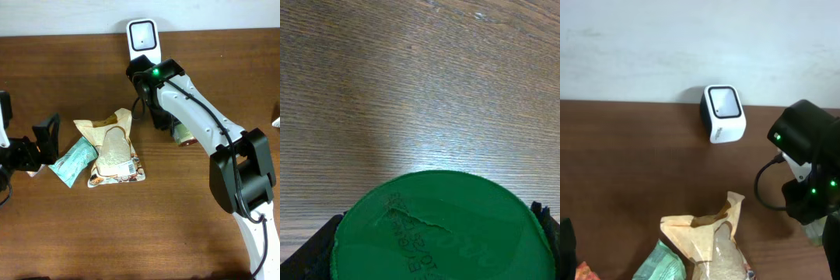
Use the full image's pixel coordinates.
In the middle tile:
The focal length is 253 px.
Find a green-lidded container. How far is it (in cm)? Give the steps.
Location: (443, 225)
Edges: (339, 225), (540, 225)
Apparent span = 540 - 339 = 201 px
True span ≈ 6.0 cm
Depth = focal length * true span / apparent span = 253 * 6.0 / 201 = 7.6 cm
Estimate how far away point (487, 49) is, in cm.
15.9
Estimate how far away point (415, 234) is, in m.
0.071
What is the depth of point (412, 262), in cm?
6.7
